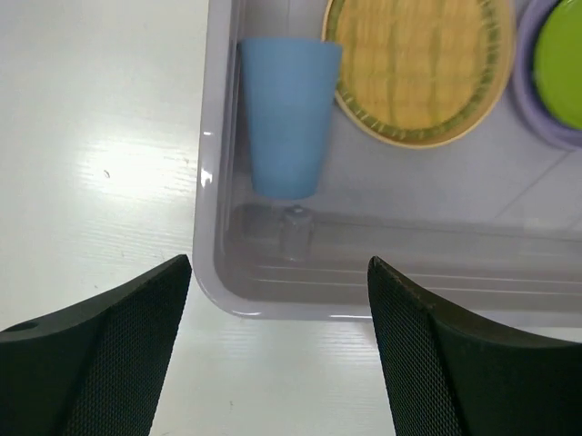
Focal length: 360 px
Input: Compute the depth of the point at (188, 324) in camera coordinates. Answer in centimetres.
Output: 38 centimetres.
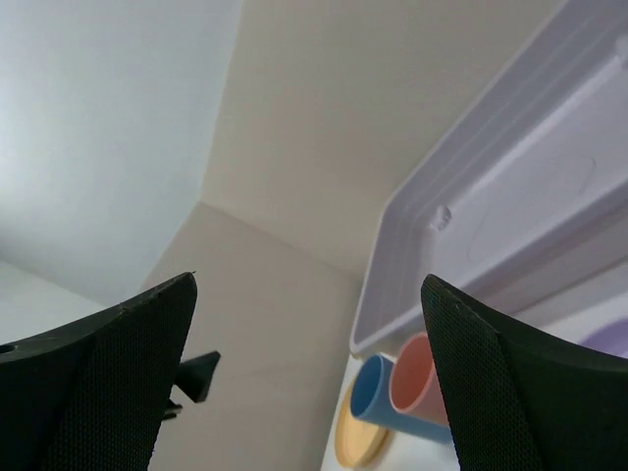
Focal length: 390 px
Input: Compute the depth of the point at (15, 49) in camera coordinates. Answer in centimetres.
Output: 95 centimetres.
